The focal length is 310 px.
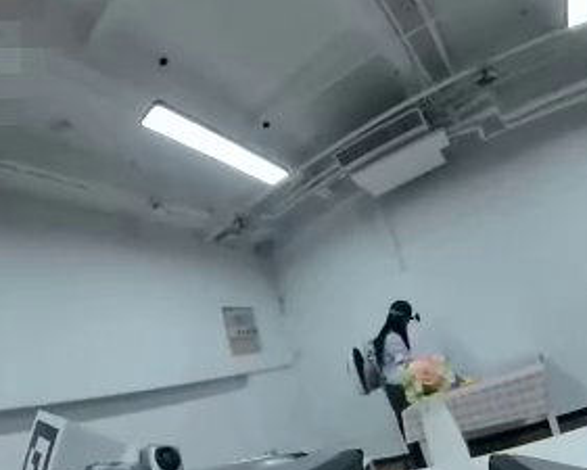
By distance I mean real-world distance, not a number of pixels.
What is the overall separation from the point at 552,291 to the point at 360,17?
2583 mm

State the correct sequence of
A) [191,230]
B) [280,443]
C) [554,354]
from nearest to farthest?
[554,354] → [280,443] → [191,230]

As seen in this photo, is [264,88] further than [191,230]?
No

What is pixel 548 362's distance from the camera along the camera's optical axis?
73.26 inches

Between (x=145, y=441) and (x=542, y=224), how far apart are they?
3772 millimetres

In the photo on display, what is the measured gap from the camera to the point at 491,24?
2217 millimetres

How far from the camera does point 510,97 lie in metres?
2.40

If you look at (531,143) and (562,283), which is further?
(531,143)

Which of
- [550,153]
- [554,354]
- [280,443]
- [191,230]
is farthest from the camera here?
[191,230]

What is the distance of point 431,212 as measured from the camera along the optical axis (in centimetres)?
293.6

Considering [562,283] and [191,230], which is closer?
[562,283]

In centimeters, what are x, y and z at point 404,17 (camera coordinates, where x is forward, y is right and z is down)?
(210.5, 67.3, -164.3)

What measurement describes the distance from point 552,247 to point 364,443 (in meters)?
2.73

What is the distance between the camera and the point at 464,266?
2.57 meters

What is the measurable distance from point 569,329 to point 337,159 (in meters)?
2.50

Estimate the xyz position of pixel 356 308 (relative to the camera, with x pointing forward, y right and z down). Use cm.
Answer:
(325.4, 63.4, 76.5)

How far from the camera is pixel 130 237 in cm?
305.3

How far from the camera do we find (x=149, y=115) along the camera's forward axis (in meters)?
1.92

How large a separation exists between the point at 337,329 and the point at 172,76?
8.954ft

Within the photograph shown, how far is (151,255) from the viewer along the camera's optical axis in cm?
312.1

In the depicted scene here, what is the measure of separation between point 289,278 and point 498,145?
2.81 m

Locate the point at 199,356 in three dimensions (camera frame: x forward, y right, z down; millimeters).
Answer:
(2926, -916, 1070)

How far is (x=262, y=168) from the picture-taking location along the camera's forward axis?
2552mm
